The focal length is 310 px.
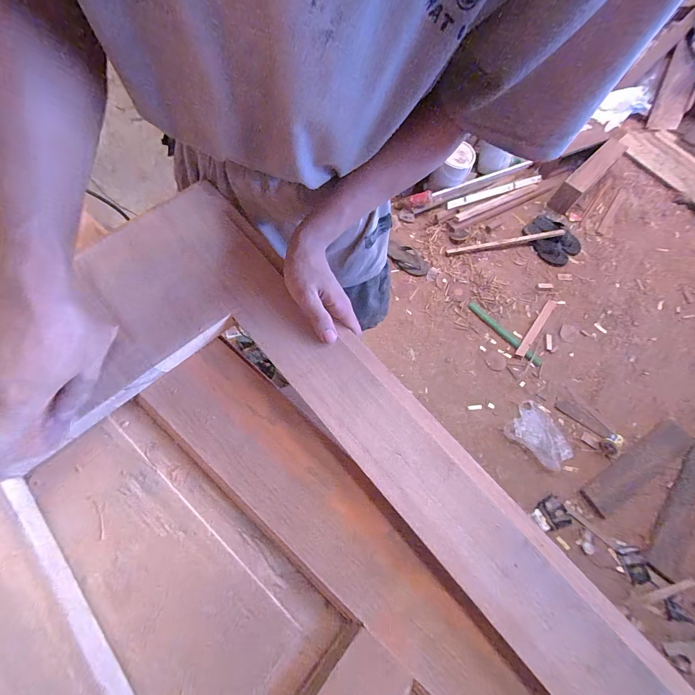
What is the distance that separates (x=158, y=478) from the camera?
321mm

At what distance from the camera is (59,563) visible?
0.279 metres

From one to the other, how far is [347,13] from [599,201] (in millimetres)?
2265

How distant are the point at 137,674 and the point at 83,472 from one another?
186mm

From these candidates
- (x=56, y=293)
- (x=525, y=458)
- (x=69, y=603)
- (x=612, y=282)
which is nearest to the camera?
(x=56, y=293)

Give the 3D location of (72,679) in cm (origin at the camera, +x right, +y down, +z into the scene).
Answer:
(-21.5, 26.0, 24.3)

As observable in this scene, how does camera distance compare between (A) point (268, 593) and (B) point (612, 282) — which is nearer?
(A) point (268, 593)

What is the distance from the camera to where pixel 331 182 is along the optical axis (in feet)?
1.124

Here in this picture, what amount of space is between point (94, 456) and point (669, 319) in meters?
2.402

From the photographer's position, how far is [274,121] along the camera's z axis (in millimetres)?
246

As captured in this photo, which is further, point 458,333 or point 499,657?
point 458,333

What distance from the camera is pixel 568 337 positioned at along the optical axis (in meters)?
1.472

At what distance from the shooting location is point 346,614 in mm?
285

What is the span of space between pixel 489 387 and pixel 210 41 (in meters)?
1.424

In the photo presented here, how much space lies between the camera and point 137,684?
26.3cm

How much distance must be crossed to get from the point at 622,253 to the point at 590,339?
60.8 cm

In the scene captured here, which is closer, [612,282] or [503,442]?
[503,442]

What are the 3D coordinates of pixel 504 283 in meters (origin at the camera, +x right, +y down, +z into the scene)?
(0.786, -0.320, 1.557)

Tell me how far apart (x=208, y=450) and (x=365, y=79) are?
1.160ft

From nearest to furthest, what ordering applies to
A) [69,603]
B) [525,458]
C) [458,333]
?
[69,603] → [525,458] → [458,333]

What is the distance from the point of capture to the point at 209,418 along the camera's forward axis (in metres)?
0.336

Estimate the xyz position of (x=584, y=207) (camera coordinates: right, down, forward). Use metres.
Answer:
(1.345, -0.796, 1.767)

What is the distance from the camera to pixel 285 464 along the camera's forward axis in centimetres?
32.4
